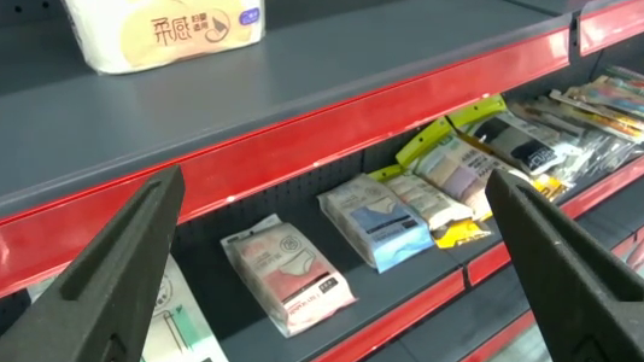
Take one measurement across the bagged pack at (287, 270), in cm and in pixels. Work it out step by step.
True span ≈ 12.5 cm
Edge pixels: (254, 294), (316, 250)
Span in pixels = √((316 - 254)² + (294 - 250)²) = 76 px
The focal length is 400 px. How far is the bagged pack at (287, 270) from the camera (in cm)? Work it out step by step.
Depth = focal length × true span / span in pixels = 400 × 12.5 / 76 = 65.8 cm
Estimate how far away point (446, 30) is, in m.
0.383
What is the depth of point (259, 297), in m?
0.649
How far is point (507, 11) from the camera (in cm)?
42.3
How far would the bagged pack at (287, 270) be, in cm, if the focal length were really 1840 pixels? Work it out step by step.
Depth = focal length × true span / span in pixels = 1840 × 12.5 / 76 = 302.6 cm
